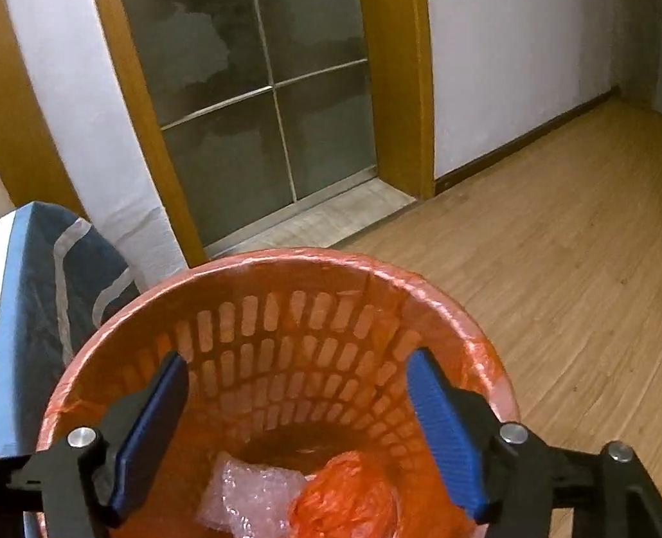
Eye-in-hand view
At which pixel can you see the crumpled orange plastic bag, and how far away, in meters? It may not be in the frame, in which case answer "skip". 333,526, 0.32 m
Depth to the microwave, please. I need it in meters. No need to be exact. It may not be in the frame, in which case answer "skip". skip
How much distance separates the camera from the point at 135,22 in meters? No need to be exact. approximately 0.90 m
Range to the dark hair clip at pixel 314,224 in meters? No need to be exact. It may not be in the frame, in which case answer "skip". skip
